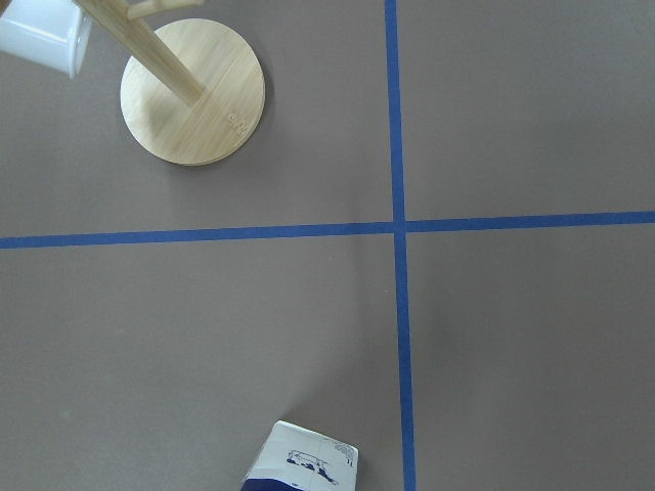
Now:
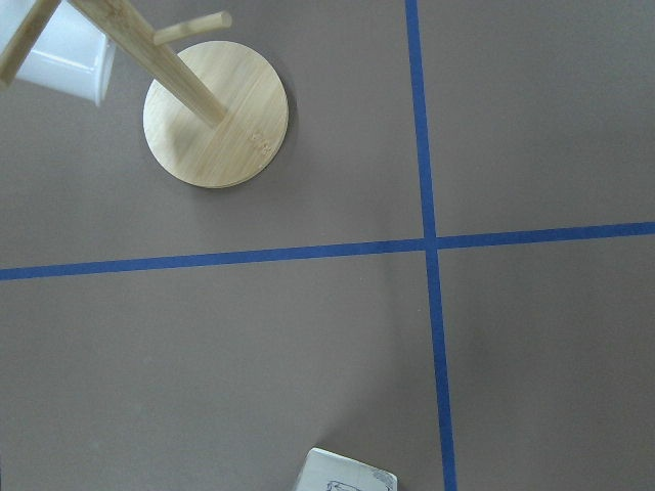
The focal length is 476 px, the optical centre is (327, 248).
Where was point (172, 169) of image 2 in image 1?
[148, 145]
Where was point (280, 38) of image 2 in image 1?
[260, 19]
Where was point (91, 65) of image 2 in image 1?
[65, 37]
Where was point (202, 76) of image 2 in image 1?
[179, 53]
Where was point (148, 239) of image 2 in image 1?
[123, 214]
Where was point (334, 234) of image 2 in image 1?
[306, 215]
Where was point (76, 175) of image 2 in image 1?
[51, 148]
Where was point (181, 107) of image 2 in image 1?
[158, 84]
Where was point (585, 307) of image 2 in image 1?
[544, 292]
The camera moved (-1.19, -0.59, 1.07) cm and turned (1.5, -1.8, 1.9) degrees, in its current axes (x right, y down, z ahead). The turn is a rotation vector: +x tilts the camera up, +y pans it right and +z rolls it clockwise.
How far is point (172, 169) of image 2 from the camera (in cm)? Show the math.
In image 1: (148, 145)
Lens distortion: small
Without the rotation = (148, 145) rotated by (-1.5, 1.8, -1.9) degrees = (163, 165)
Disparity in x = 163 − 172 = -9 px, too small to triangulate
Estimated depth ≈ 40.9 cm
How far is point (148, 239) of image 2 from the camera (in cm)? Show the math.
In image 1: (123, 214)
Lens distortion: small
Without the rotation = (123, 214) rotated by (-1.5, 1.8, -1.9) degrees = (140, 233)
Disparity in x = 140 − 148 = -8 px, too small to triangulate
Estimated depth ≈ 42.0 cm
